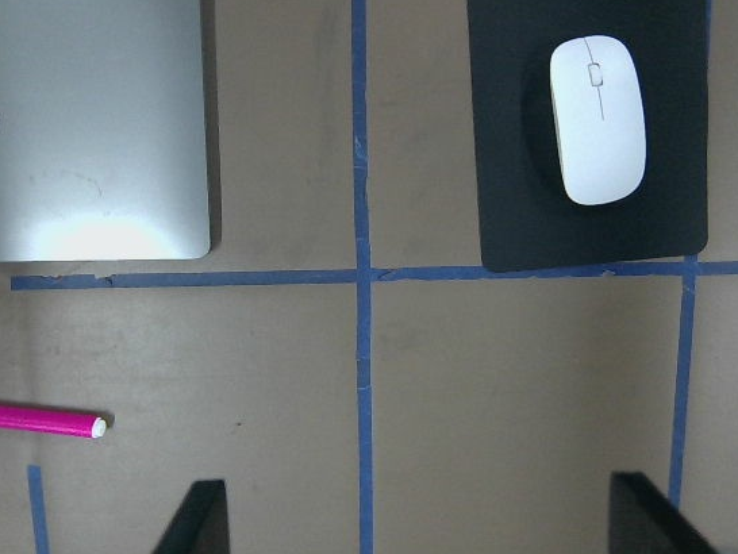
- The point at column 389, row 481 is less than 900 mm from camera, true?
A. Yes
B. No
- A. Yes
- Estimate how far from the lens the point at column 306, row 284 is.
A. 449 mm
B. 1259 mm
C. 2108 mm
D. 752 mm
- A. 449 mm
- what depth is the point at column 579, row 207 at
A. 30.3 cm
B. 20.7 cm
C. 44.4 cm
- C. 44.4 cm
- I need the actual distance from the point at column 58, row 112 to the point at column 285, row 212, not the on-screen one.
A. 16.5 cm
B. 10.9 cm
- A. 16.5 cm
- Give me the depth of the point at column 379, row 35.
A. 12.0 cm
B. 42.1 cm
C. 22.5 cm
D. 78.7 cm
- B. 42.1 cm
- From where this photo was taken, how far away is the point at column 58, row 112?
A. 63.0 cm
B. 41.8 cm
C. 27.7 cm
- B. 41.8 cm
